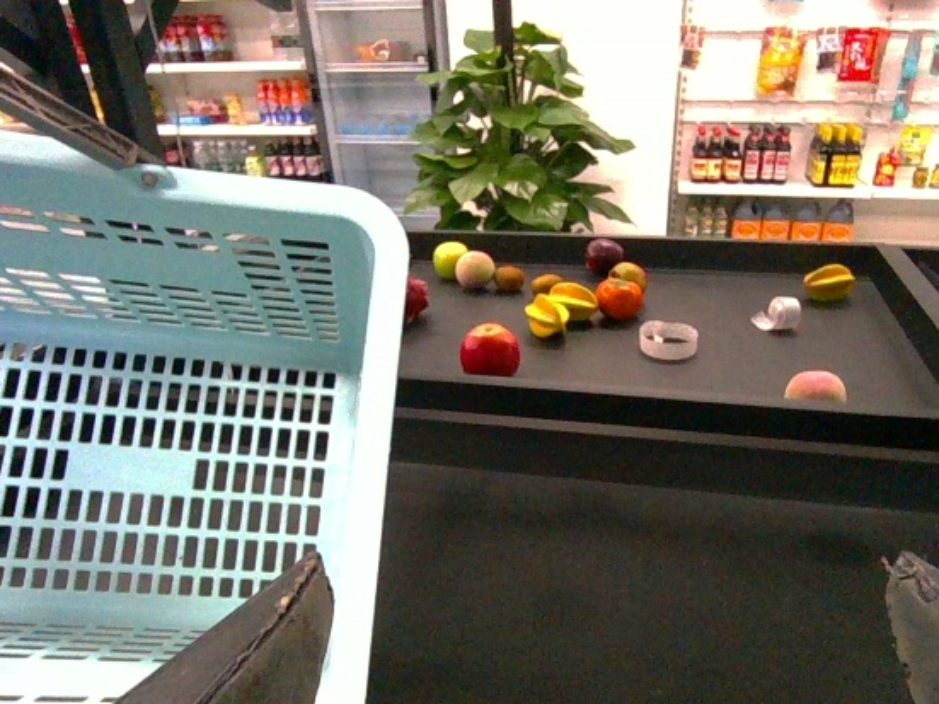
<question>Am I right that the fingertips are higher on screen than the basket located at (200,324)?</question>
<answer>No.</answer>
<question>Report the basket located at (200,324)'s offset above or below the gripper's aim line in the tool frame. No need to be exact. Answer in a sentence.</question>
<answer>Move the gripper 11 cm down.</answer>
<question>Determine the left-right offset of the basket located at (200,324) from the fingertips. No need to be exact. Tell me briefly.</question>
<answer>Roughly 24 cm left for the basket.</answer>
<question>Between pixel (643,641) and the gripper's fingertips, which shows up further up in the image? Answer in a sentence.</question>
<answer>The gripper's fingertips are further up in the image.</answer>
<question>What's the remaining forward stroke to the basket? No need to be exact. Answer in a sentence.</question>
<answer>I'd say 36 cm.</answer>
